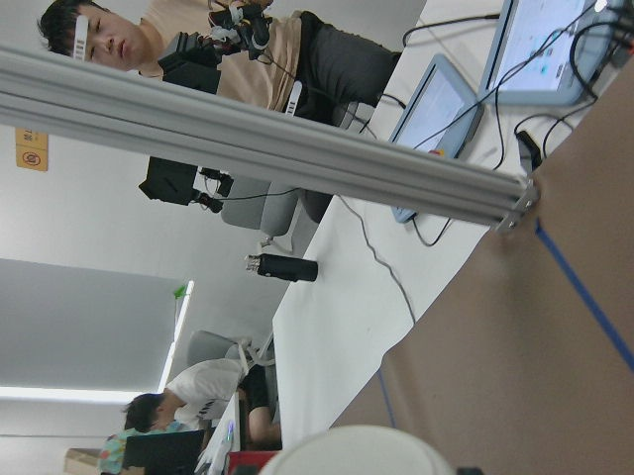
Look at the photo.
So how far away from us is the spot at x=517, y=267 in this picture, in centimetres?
approx. 55.4 centimetres
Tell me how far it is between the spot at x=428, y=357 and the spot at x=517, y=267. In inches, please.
approx. 8.4 inches
